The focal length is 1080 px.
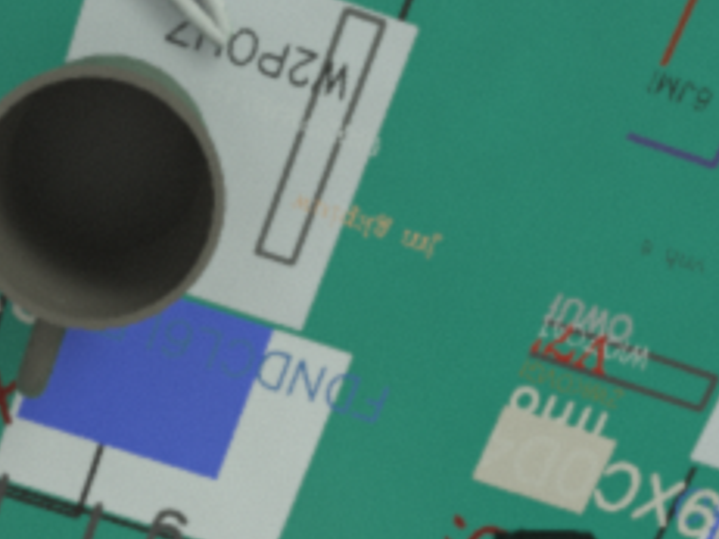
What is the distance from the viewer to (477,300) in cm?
40.7

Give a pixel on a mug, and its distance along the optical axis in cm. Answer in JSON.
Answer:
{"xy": [91, 200], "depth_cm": 37.0}

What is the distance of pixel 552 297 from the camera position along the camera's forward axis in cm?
41.1

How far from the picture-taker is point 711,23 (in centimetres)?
39.9

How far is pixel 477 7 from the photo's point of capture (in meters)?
0.383

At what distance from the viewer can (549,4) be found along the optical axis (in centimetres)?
38.7

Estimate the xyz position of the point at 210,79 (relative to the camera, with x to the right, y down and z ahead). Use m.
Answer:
(-0.052, -0.066, 0.372)

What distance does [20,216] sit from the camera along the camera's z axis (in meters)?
0.347

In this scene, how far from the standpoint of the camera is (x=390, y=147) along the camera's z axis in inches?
15.30

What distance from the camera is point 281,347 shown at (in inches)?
15.67
